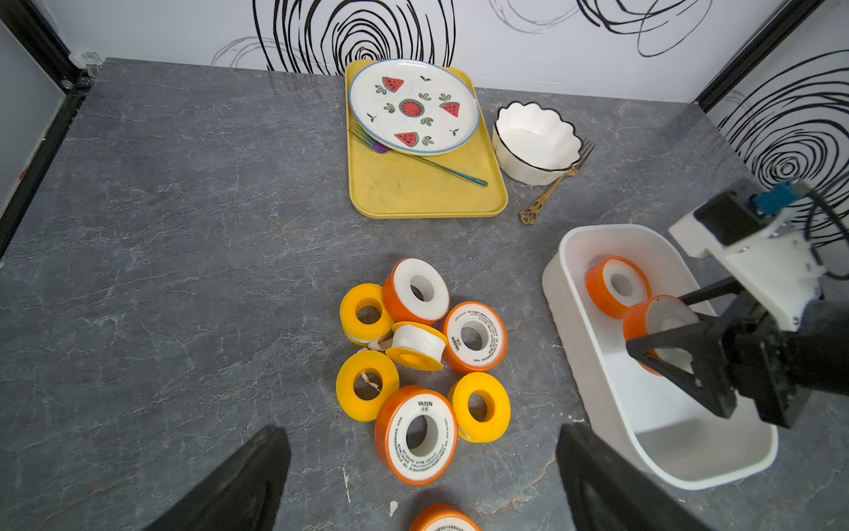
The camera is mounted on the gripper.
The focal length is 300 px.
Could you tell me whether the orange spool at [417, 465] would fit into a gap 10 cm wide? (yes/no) yes
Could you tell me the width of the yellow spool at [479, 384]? 5.6 cm
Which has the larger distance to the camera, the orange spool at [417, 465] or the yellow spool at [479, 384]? the yellow spool
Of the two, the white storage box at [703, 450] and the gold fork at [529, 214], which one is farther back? the gold fork
